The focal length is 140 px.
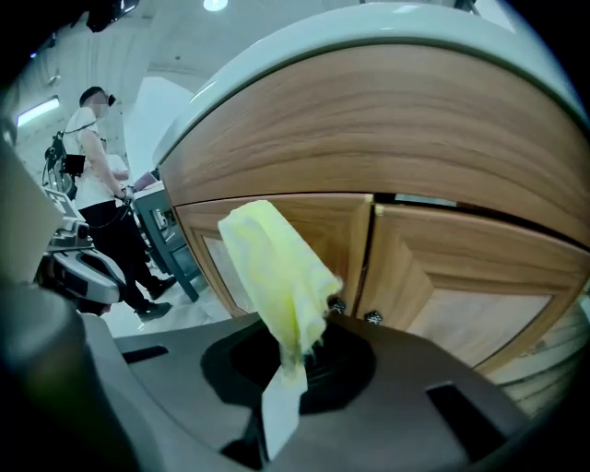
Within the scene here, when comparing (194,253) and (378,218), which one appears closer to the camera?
(378,218)

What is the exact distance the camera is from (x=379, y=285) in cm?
7.7

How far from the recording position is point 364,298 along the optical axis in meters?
0.087

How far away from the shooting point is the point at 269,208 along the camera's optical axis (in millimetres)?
96

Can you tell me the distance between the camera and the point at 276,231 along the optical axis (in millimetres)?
91

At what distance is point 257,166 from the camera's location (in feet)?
0.257

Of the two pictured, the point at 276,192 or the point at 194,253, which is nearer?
the point at 276,192

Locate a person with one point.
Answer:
(97,184)

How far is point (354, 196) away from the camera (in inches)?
2.43

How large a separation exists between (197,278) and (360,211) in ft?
4.246

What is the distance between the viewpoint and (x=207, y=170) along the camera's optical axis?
0.332 feet

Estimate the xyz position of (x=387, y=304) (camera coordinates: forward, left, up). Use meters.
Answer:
(0.081, -0.065, -0.046)

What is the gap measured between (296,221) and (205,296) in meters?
1.082

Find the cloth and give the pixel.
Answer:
[277, 277]

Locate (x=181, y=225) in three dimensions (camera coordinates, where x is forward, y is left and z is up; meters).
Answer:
(0.203, 0.197, 0.022)

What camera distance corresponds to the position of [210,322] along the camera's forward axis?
2.233 ft

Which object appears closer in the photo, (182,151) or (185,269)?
(182,151)

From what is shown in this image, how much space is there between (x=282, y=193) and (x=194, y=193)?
115mm

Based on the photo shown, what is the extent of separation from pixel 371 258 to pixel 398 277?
0.072 feet
